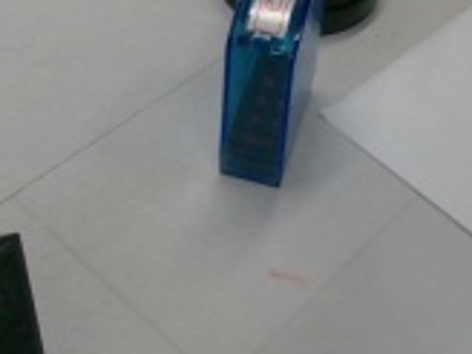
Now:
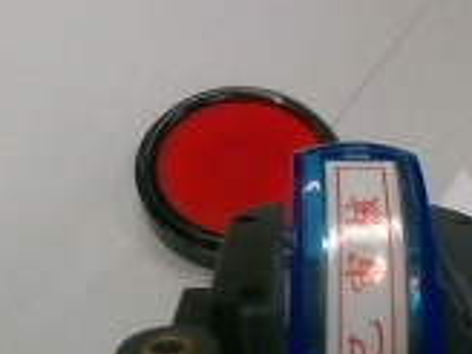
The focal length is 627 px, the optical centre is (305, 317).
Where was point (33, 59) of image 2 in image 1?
out of view
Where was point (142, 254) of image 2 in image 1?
[208, 6]
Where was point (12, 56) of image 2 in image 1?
out of view
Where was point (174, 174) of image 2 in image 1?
out of view
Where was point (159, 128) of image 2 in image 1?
out of view
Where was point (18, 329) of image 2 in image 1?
[103, 33]
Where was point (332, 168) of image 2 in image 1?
out of view
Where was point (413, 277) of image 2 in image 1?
out of view
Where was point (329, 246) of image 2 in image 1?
out of view
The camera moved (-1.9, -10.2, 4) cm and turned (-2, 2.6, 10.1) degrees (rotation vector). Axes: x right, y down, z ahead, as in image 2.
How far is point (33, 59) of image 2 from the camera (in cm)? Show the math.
Match in image 1: out of view, so can't triangulate
Depth ≈ 23.3 cm
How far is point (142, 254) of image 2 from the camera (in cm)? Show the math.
Match in image 1: (208, 6)
Lens distortion: small
Corrected for the turn = (208, 6) rotated by (2, -2.6, -10.1) degrees = (120, 0)
Parallax in y = 0 - 254 = -254 px
Pixels from centre = 0 - 317 = -317 px
Depth = (focal length * move down - pixels from centre * move ahead) / parallax = (627 * (-10.2) - (-317) * 4) / (-254) = (-6395.4 - (-1268)) / (-254) = -5127.4 / (-254) = 20.2 cm
